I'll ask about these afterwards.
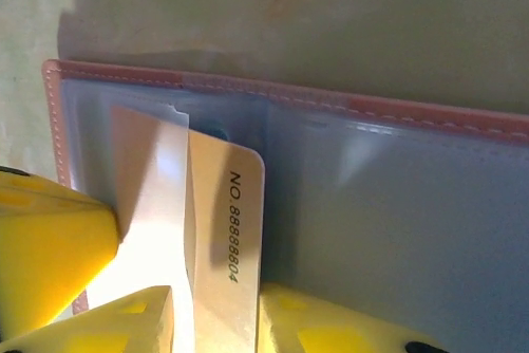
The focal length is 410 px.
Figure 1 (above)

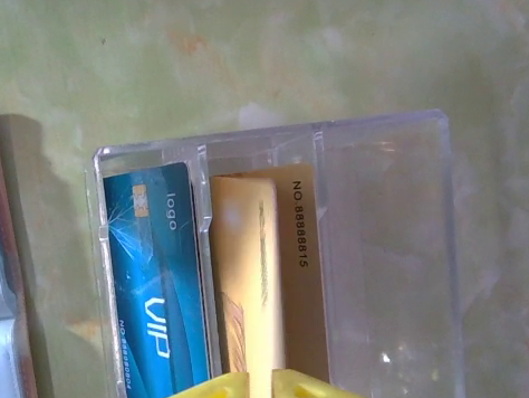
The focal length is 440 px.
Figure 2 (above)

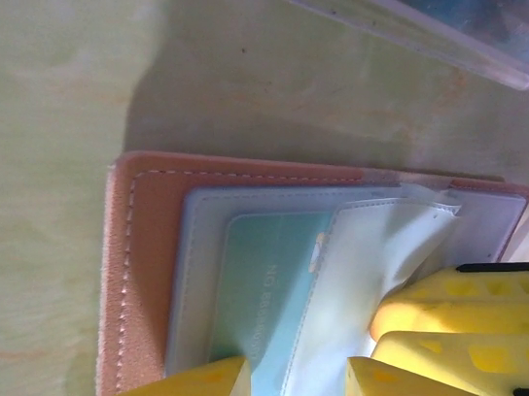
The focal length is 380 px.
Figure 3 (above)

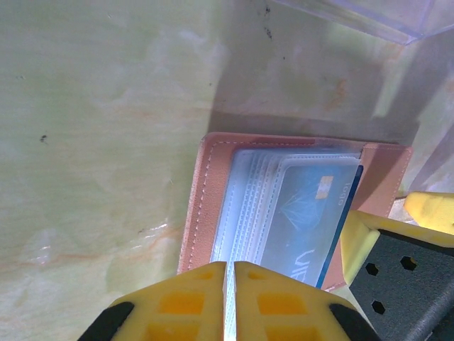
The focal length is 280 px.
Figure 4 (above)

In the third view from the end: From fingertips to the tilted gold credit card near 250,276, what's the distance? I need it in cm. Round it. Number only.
3

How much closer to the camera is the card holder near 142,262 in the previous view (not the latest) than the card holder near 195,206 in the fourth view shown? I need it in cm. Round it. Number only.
4

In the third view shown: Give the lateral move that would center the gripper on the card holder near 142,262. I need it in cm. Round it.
left: 3

